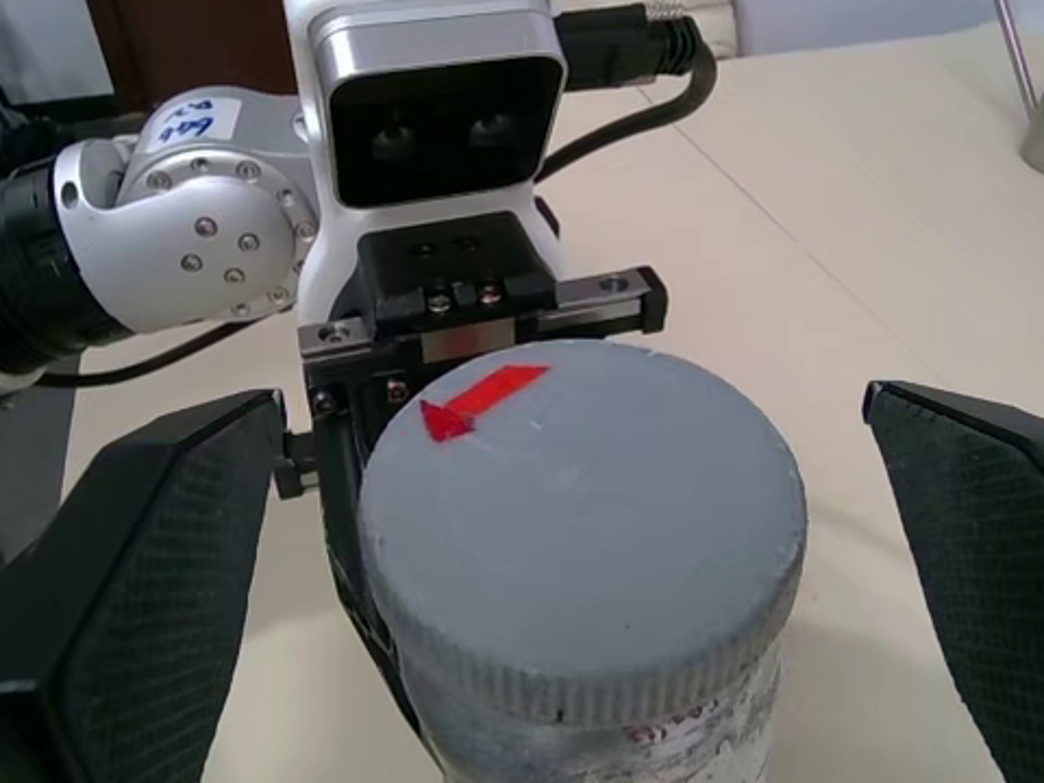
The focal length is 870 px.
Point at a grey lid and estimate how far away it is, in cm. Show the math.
Location: (586, 560)
Endpoints: (362, 533), (803, 533)
Span in pixels = 803 - 362 = 441 px
Real span: about 4.6 cm
Distance from the camera = focal length * real span / span in pixels = 870 * 4.6 / 441 = 9.1 cm
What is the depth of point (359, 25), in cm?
13.9
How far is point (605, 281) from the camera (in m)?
0.184
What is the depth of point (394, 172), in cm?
16.6
